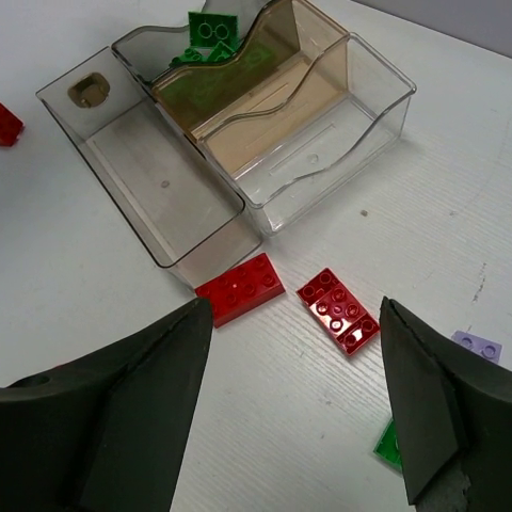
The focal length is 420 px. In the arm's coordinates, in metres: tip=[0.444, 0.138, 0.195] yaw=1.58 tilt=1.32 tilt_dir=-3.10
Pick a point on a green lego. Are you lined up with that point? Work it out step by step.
Green lego: pixel (209, 29)
Going straight down, the gripper lands at: (331, 384)
Offset right in the picture ~ -0.113 m
Offset up in the picture ~ 0.334 m
Picture right, in the arm's axes = (cos(yaw), sin(yaw)) = (cos(1.58), sin(1.58)) = (-0.009, 1.000)
Picture up, in the arm's axes = (-sin(yaw), cos(yaw)) = (-1.000, -0.009)
Move = offset right * picture right + offset up * picture up = -0.113 * (-0.009, 1.000) + 0.334 * (-1.000, -0.009) = (-0.333, -0.116) m
New position = tip + move = (0.444, 0.138) + (-0.333, -0.116) = (0.111, 0.022) m
Distance to move = sqrt((-0.333)**2 + (-0.116)**2) = 0.353 m
Lined up (within 0.02 m)? 0.353 >= 0.02, so no
